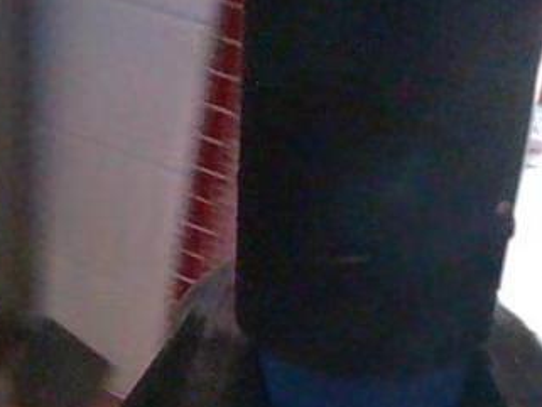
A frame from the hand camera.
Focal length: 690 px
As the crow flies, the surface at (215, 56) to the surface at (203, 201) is twenty-two centimetres.
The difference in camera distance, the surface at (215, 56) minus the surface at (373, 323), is ninety-four centimetres.
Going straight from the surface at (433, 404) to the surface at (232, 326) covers two centimetres.
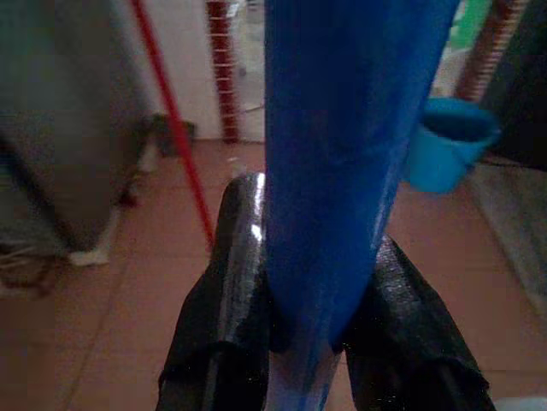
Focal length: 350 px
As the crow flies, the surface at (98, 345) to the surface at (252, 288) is ninety-five centimetres.
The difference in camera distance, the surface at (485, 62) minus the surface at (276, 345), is one hundred nine centimetres.
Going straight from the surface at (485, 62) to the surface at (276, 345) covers one hundred thirty-nine centimetres.
